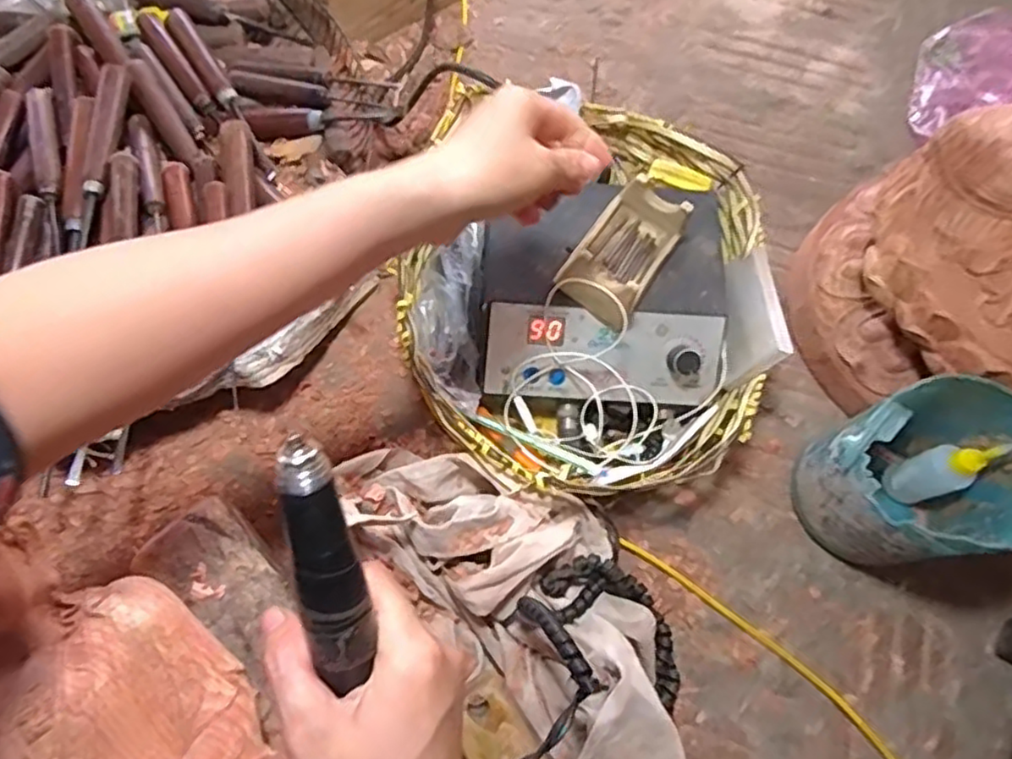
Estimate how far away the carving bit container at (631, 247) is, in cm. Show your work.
Opposite edges: (656, 192), (584, 310)
True span ≈ 10.0 cm
Span in the image = √((656 − 584)² + (310 − 192)²) = 138 px
Focal length ≈ 680 px
Depth = focal length × true span ÷ span in the image = 680 × 10.0 ÷ 138 = 49.3 cm
